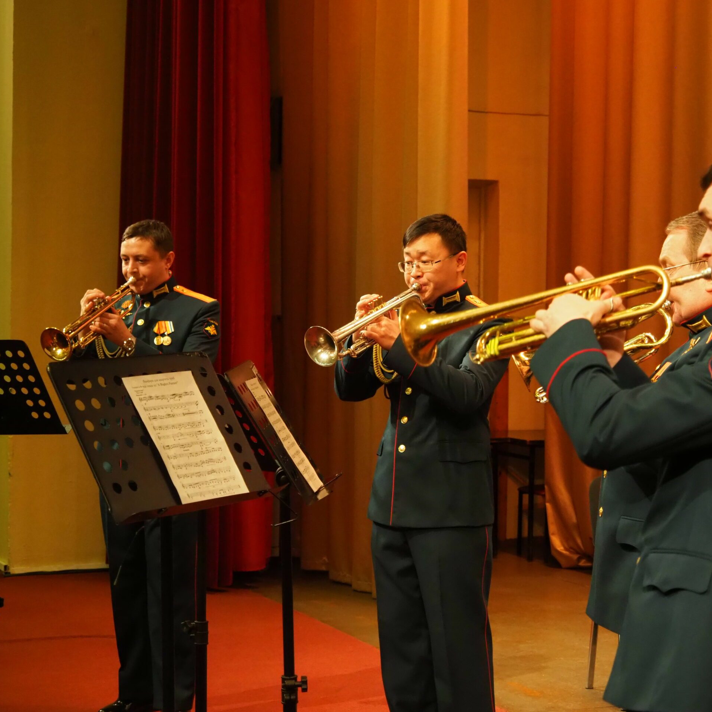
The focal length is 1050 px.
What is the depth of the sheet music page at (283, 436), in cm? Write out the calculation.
Endpoints: (250, 379), (324, 497)
Actual size ≈ 36.2 cm
Apparent size = √((324 - 250)² + (497 - 379)²) = 139 px
Distance = focal length · actual size / apparent size = 1050 · 36.2 / 139 = 273.5 cm
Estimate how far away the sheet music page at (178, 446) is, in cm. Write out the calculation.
Endpoints: (155, 374), (216, 498)
Actual size ≈ 33.1 cm
Apparent size = √((216 - 155)² + (498 - 374)²) = 138 px
Distance = focal length · actual size / apparent size = 1050 · 33.1 / 138 = 251.8 cm
